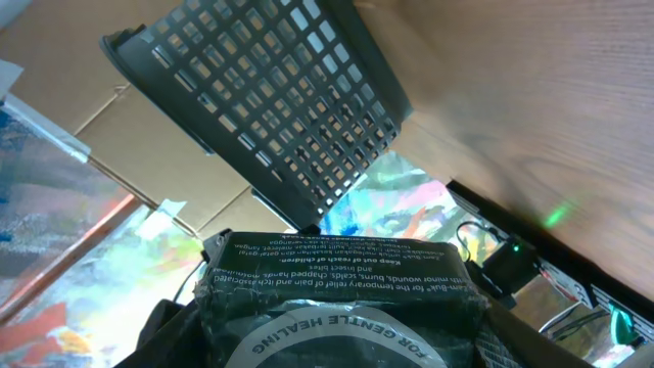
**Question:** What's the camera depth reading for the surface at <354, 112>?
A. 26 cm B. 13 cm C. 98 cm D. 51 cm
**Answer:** D

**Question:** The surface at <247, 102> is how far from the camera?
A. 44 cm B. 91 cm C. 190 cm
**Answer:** A

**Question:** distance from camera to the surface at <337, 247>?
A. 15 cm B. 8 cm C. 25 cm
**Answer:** B

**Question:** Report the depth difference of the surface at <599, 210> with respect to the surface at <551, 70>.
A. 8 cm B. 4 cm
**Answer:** A

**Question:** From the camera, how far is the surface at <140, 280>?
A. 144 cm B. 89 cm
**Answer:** B

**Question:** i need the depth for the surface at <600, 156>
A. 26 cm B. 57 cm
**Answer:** A

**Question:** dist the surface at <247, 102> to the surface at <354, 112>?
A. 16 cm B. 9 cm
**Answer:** A

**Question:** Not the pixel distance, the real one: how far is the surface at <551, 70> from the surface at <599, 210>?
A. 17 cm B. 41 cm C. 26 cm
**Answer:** A

